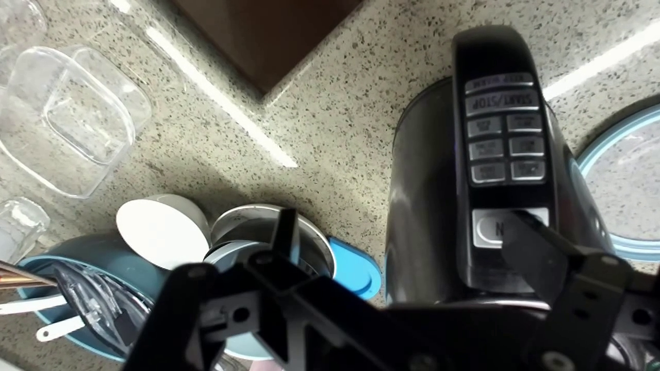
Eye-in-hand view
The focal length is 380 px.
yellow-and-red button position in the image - No yellow-and-red button in this image.
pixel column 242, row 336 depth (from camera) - 48.6 cm.
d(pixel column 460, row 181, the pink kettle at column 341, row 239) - Not in this picture.
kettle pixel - column 420, row 201
